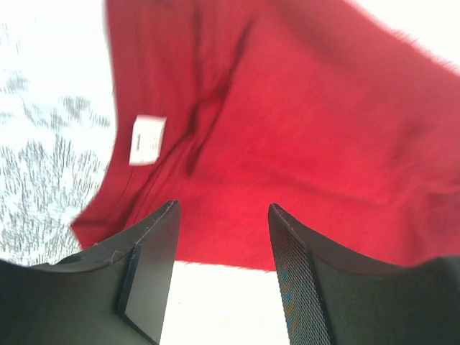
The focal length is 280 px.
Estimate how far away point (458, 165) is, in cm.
27.1
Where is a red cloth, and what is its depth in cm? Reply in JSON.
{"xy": [297, 107], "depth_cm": 19.1}
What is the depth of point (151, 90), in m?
0.17
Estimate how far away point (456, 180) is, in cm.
28.2
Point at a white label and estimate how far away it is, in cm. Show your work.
Location: (149, 127)
Opposite edges: (143, 164), (150, 116)
Size in the image = sqrt((150 - 143)^2 + (164 - 116)^2) = 49 px
True size ≈ 3.0 cm
Distance from the camera = focal length * true size / size in the image = 280 * 3.0 / 49 = 17.1 cm
